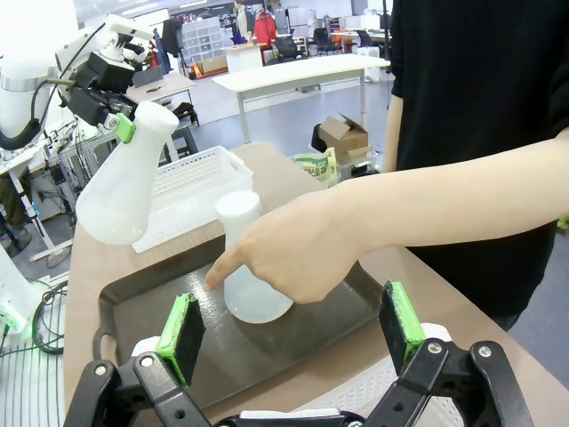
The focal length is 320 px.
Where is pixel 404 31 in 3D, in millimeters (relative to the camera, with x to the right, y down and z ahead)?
(181, -290, 408)

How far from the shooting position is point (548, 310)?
121.7 centimetres

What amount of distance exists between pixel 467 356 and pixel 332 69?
208.5cm

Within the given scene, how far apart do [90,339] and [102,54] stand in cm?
43.1

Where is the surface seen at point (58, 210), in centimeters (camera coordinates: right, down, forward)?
(-217.3, -11.4, 254.4)

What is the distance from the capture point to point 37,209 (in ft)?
7.99

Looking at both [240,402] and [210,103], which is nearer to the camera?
[240,402]

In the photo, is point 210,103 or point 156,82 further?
point 210,103

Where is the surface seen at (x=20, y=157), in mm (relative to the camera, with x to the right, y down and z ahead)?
(-1821, -441, 1638)

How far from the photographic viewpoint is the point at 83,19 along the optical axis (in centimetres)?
417.4

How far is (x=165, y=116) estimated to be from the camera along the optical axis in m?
0.33

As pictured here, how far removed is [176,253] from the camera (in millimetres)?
527

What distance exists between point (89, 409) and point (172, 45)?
170.27 inches

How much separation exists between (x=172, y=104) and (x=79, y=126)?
2741 millimetres

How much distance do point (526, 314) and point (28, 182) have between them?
3.67 metres

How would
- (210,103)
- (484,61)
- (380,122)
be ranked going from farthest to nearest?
(210,103) > (380,122) > (484,61)

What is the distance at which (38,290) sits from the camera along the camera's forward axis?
695 mm

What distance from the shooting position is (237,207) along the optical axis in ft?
1.15

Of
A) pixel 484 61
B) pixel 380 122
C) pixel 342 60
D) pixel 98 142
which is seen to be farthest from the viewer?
pixel 380 122

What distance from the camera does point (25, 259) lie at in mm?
2067

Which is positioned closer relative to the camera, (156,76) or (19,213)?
(19,213)

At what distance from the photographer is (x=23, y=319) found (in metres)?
0.60

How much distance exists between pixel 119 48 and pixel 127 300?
397 mm
